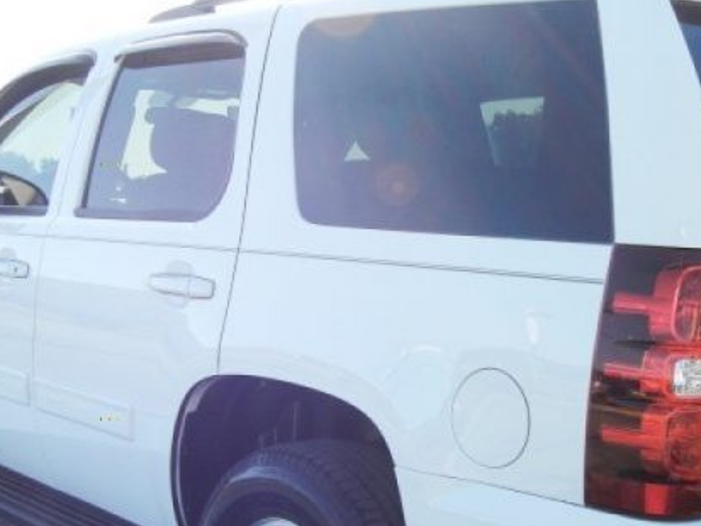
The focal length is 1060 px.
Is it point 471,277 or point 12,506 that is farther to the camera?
point 12,506

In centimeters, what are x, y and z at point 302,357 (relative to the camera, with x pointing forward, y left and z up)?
(261, 12, -23)

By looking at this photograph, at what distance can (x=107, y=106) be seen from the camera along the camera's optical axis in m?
3.68

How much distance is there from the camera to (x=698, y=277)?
203 cm

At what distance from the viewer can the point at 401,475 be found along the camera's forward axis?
237 centimetres

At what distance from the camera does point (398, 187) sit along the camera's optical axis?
261cm

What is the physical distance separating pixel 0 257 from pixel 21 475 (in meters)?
0.80

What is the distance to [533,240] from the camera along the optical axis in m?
2.23

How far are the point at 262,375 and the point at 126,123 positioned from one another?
1.28 metres

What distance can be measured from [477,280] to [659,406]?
19.2 inches

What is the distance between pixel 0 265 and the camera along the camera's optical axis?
12.5 ft

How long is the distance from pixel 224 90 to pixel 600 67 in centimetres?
136

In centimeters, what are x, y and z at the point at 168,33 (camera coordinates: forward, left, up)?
(348, 57, 73)

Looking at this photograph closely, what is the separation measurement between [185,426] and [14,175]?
5.48ft

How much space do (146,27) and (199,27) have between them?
36 cm

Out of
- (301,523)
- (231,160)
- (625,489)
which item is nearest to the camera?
(625,489)

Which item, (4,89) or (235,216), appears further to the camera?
(4,89)

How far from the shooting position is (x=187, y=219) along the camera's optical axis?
3118 mm

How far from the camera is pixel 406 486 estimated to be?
2366mm

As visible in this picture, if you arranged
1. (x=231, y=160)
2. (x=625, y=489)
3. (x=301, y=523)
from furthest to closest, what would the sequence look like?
(x=231, y=160)
(x=301, y=523)
(x=625, y=489)

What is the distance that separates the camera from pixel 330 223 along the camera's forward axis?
270 centimetres

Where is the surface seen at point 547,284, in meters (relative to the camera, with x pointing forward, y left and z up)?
(2.16, -0.41, -0.04)

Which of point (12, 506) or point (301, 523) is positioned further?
point (12, 506)
